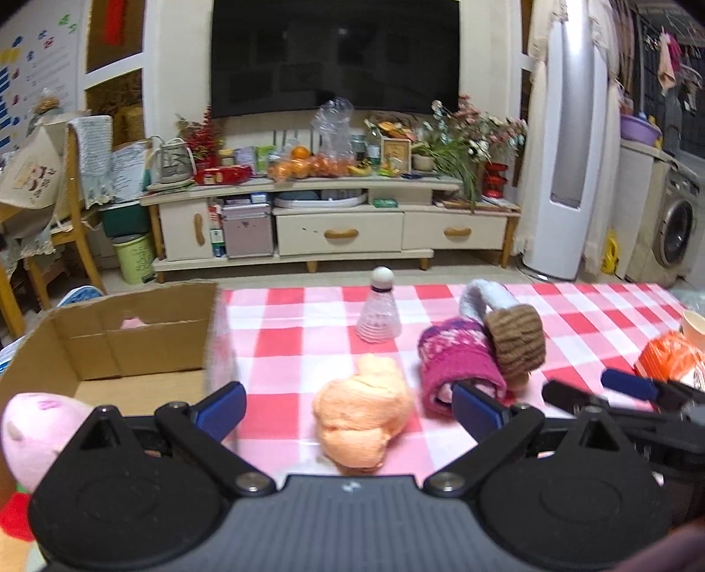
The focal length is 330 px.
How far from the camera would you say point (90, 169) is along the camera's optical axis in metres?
1.010

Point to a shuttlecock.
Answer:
(379, 312)

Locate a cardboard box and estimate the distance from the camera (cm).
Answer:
(110, 347), 28.1 cm

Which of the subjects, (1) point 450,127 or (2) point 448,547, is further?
(1) point 450,127

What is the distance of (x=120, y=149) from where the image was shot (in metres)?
1.247

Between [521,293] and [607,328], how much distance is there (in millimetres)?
161

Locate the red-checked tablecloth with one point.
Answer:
(308, 317)

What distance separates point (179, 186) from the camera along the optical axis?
1.232 metres

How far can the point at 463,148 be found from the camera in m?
1.380

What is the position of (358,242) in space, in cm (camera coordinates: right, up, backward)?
(3.2, 28.2, -141.3)

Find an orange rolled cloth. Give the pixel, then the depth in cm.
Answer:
[362, 415], 21.4 cm

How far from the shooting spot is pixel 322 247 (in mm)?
1400

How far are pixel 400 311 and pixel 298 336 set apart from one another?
0.459 ft

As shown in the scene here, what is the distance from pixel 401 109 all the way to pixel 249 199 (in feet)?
2.758

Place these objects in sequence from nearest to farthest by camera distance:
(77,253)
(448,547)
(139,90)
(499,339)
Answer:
1. (448,547)
2. (499,339)
3. (139,90)
4. (77,253)

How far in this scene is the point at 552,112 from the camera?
111.1 cm

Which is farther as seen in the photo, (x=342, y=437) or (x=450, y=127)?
(x=450, y=127)

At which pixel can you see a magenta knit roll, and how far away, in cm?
[458,368], 26.3 cm

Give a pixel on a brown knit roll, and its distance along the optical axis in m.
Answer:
(516, 340), 0.265 m

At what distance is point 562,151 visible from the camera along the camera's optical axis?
1.182 metres

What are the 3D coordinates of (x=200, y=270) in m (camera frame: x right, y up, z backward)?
(-0.734, 0.180, -1.487)

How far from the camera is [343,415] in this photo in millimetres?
215

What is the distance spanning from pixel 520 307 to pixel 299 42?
1536 millimetres
